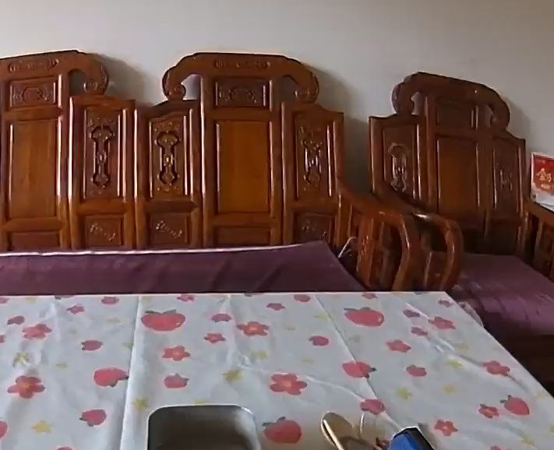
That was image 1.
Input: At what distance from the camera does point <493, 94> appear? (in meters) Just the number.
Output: 1.74
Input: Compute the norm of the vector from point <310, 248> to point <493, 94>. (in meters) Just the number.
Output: 0.99
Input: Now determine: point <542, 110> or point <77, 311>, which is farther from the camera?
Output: point <542, 110>
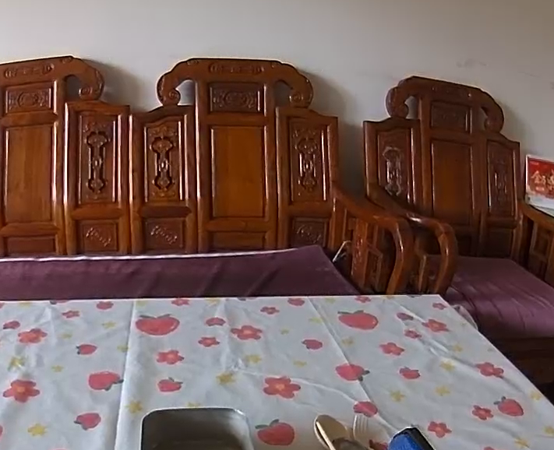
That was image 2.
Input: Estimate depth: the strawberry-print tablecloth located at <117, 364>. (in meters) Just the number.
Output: 0.70
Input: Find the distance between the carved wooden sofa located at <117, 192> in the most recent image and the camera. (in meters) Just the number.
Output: 1.53
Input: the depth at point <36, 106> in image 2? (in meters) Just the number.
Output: 1.46
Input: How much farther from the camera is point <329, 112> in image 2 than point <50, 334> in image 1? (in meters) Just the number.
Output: 0.96
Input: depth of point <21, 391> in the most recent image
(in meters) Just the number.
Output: 0.59
